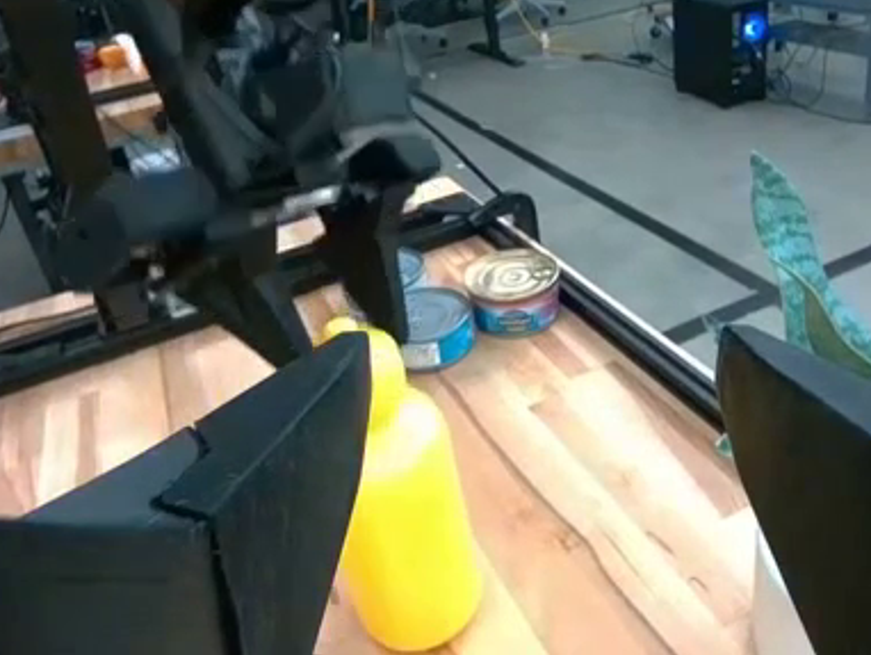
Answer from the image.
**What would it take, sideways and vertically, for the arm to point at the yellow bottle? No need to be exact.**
2 in to the left, then 9 in down

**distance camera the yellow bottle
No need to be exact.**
14 in

